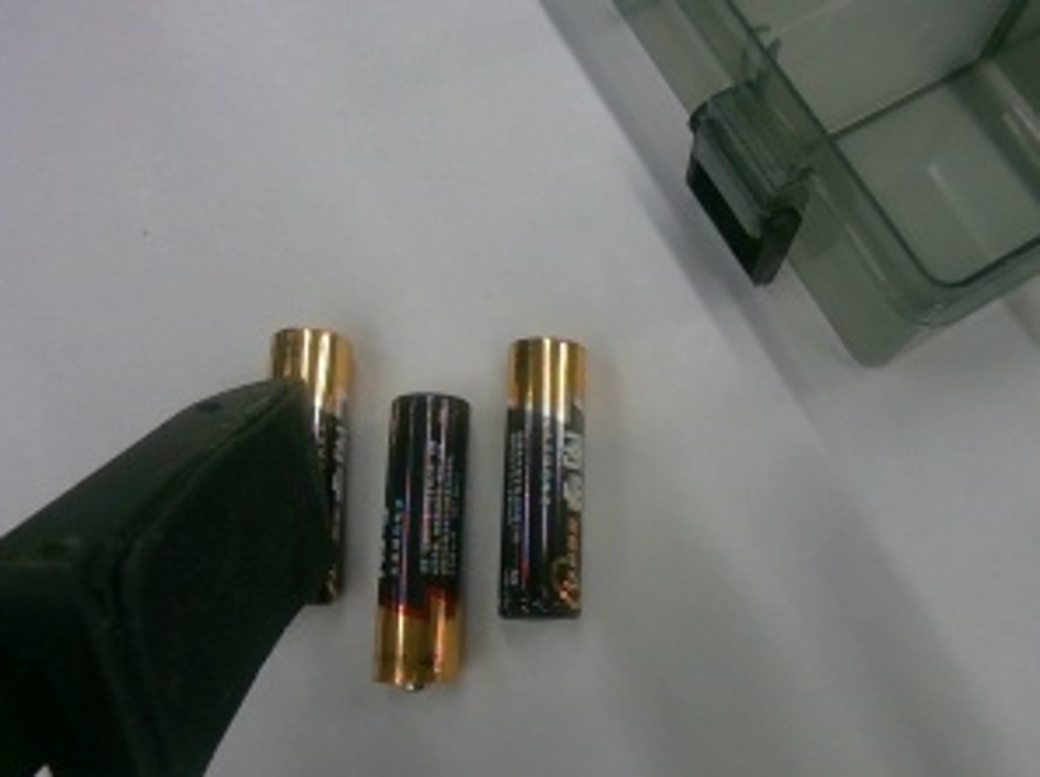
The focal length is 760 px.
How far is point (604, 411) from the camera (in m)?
0.145
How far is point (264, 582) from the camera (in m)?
0.077
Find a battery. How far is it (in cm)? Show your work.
Location: (537, 523)
Edge pixels: (538, 619), (551, 339)
Span in the image = √((551 − 538)² + (619 − 339)²) = 280 px
Actual span ≈ 4.9 cm
Depth = focal length × actual span ÷ span in the image = 760 × 4.9 ÷ 280 = 13.3 cm
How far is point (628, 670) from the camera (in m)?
0.133
